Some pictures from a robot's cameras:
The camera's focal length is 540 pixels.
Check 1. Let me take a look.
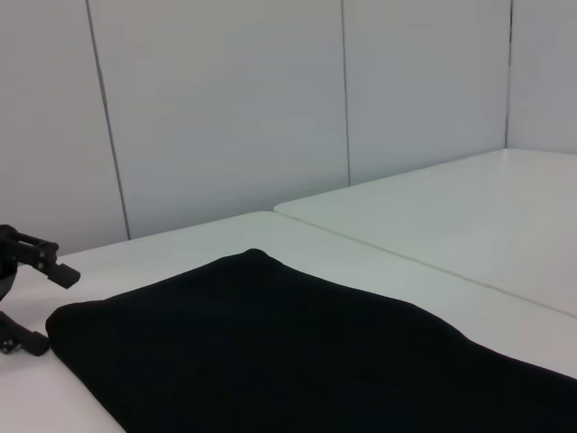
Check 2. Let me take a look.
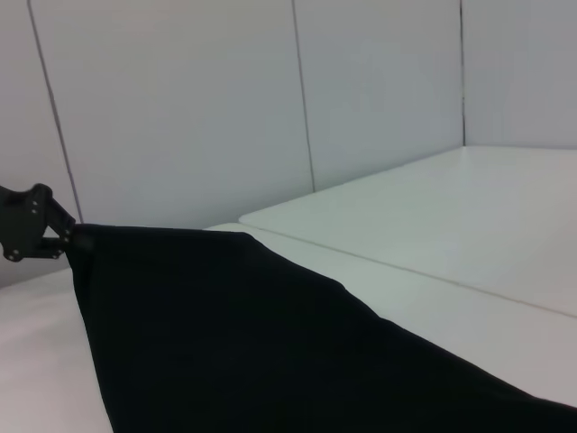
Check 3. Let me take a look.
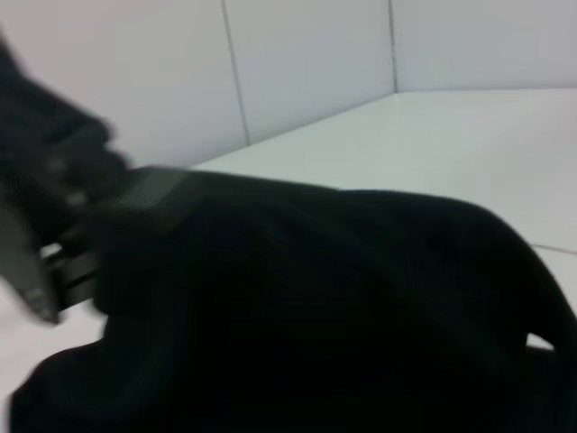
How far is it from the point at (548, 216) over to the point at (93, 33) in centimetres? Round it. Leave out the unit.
62

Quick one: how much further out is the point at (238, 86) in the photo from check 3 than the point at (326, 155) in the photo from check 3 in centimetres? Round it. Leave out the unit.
12

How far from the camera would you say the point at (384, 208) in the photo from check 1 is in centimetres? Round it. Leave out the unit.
81

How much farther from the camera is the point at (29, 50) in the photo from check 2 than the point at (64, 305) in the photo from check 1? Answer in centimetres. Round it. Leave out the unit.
17

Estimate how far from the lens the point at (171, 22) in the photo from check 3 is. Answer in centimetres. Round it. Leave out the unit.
82

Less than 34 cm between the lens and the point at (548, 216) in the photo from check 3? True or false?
false

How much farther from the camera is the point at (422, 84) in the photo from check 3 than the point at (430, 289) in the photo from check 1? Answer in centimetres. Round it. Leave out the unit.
61

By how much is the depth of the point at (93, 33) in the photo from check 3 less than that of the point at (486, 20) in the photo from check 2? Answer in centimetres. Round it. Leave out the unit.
31

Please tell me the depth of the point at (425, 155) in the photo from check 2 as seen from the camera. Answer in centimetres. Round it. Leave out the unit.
111

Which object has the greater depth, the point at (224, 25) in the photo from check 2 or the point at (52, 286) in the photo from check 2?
point at (224, 25) in the photo from check 2

